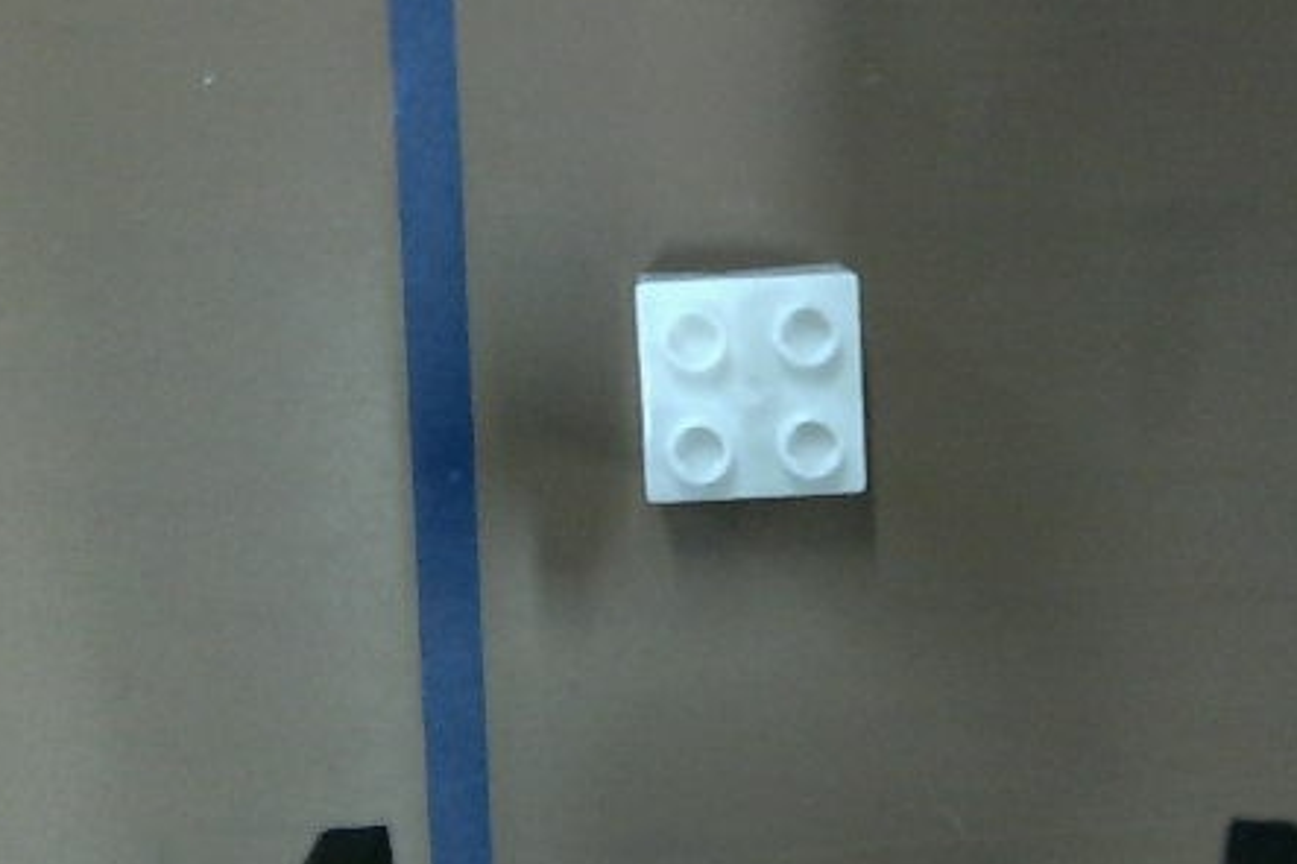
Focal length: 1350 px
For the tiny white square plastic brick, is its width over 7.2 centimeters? No.
